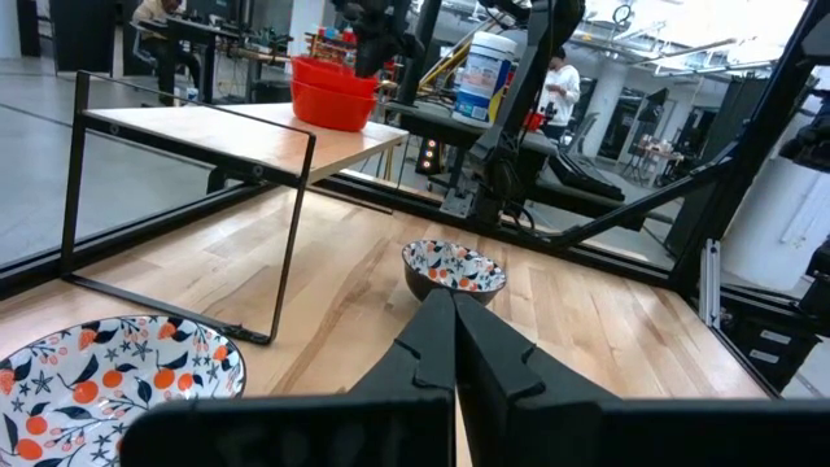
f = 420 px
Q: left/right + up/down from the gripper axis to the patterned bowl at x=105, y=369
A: Left: 23.5 centimeters, down: 13.5 centimeters.
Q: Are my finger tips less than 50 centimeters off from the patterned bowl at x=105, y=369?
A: Yes.
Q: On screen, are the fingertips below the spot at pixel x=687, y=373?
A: No.
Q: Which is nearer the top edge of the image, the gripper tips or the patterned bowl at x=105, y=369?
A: The gripper tips.
